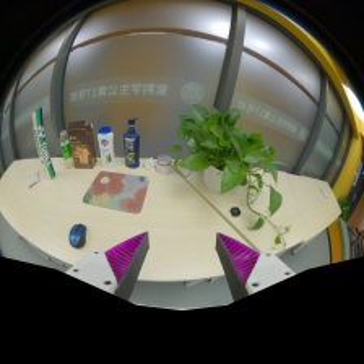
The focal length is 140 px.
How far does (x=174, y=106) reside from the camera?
67.5 centimetres

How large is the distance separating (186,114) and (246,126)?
0.380m

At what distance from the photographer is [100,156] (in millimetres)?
791

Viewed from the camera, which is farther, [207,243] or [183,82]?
[183,82]

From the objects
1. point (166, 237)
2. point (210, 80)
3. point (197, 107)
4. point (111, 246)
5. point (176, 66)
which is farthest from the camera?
point (210, 80)

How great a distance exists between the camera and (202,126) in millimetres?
460

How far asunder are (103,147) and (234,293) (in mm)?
679

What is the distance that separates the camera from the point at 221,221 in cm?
50.6

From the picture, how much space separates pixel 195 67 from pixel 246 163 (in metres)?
0.538

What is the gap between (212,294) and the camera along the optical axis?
2.694 ft

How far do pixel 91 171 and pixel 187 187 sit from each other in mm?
479

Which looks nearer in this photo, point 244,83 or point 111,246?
point 111,246

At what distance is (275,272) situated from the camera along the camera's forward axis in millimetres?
63

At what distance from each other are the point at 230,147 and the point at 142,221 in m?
0.393

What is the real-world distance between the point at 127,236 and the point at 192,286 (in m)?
0.834

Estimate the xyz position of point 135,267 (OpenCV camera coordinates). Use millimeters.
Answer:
(-39, 71, 97)

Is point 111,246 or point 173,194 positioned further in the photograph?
point 173,194

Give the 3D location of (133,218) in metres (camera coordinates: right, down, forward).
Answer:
(-0.165, 0.127, 0.457)

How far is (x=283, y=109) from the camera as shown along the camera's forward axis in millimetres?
686

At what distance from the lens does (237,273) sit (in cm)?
7.7

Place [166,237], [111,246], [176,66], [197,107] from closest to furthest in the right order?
[111,246]
[166,237]
[197,107]
[176,66]

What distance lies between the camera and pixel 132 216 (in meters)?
0.461

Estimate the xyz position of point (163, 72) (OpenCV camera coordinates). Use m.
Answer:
(-0.094, -0.542, 0.545)
